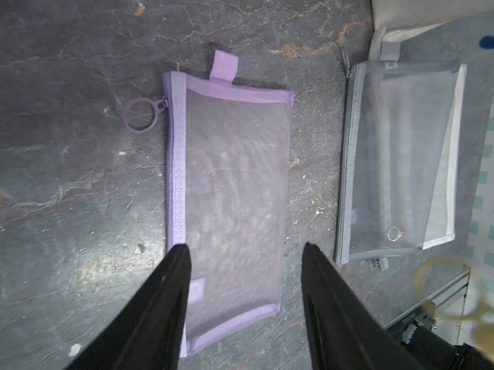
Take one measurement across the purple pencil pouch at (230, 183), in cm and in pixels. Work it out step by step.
Real size ≈ 24.0 cm
Edge pixels: (227, 53), (234, 331)
Size in pixels = √((234 - 227)² + (331 - 53)²) = 278 px
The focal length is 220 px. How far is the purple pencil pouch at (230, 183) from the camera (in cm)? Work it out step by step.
Distance from the camera = focal length × real size / size in pixels = 220 × 24.0 / 278 = 19.0 cm
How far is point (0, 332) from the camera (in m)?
0.136
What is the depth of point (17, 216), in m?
0.133
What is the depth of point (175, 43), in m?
0.164
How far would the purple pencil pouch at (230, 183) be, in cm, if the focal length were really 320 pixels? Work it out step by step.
Distance from the camera = focal length × real size / size in pixels = 320 × 24.0 / 278 = 27.6 cm
